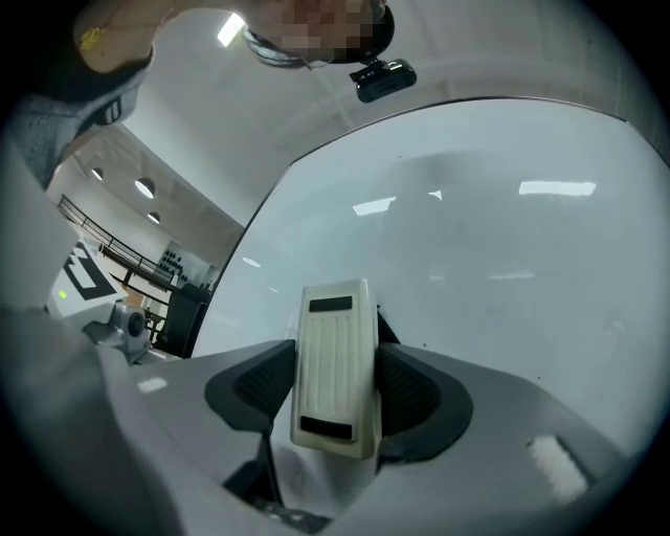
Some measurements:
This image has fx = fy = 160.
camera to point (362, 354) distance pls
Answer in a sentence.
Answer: Looking through the camera, point (362, 354) is about 6.6 centimetres away.
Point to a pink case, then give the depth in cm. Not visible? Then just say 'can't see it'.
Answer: can't see it
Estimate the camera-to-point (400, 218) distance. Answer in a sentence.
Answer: The camera is separated from point (400, 218) by 16.7 centimetres.
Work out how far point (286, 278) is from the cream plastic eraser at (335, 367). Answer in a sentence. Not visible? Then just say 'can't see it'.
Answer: Measured point to point, point (286, 278) and the cream plastic eraser at (335, 367) are 17.5 centimetres apart.
